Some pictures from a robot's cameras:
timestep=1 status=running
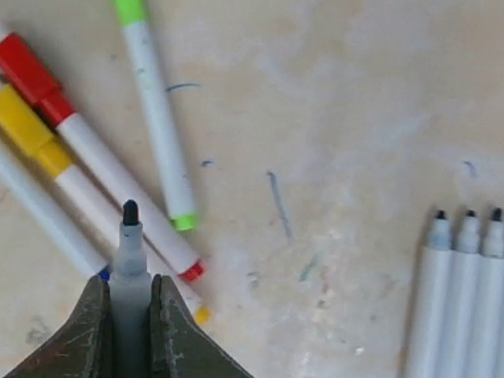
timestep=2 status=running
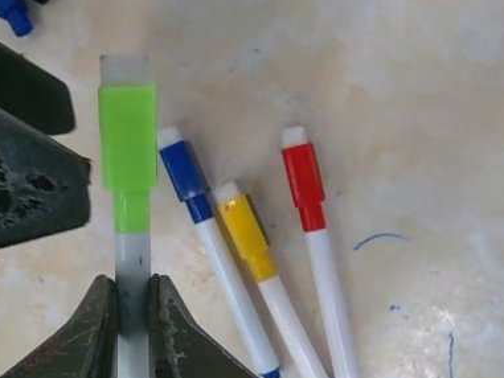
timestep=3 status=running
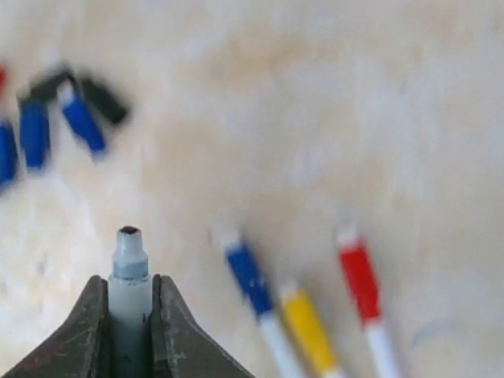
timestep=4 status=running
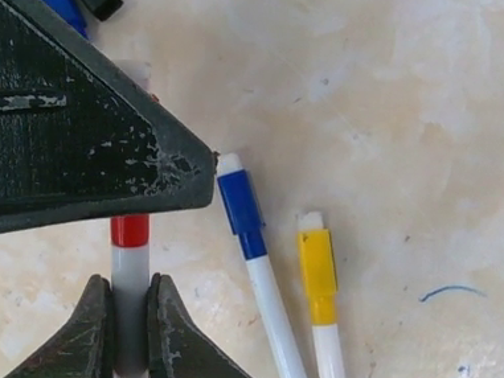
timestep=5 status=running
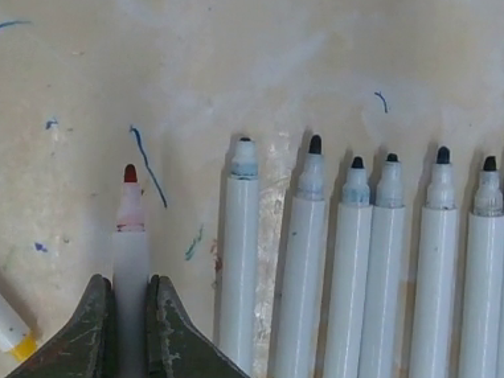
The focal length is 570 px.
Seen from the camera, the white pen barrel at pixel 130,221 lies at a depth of 14.1 centimetres.
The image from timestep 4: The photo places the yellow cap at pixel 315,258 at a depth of 21.2 centimetres.
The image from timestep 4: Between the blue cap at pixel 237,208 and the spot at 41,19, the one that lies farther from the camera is the blue cap at pixel 237,208.
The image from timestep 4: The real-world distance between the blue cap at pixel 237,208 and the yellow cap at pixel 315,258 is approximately 3.4 centimetres.
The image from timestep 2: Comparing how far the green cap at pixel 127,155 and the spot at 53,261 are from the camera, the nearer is the green cap at pixel 127,155.
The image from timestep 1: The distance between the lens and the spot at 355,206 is 21.0 centimetres.
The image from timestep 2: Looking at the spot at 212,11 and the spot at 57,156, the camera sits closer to the spot at 57,156.
